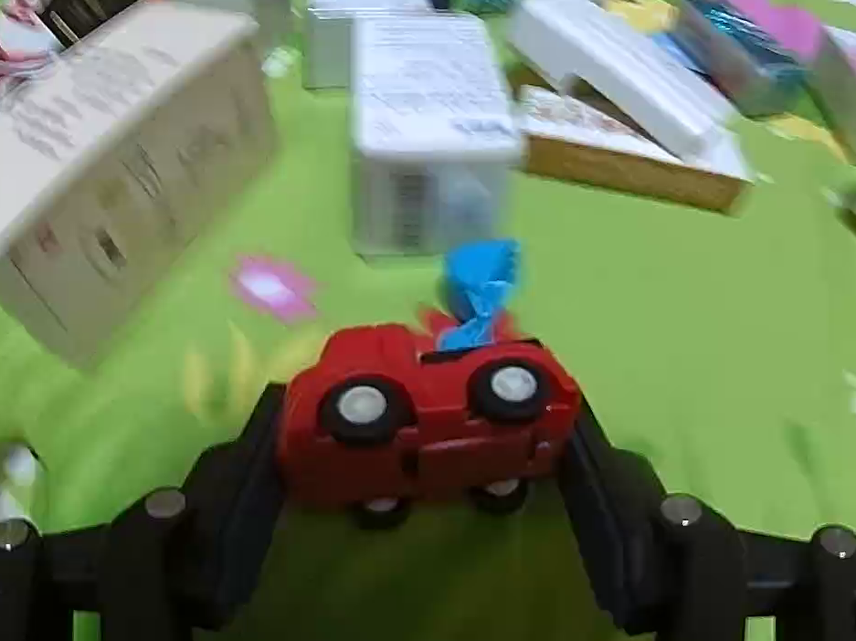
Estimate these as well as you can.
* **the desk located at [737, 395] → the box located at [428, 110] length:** 11.0 centimetres
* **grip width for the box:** 3.9 centimetres
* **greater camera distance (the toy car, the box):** the box
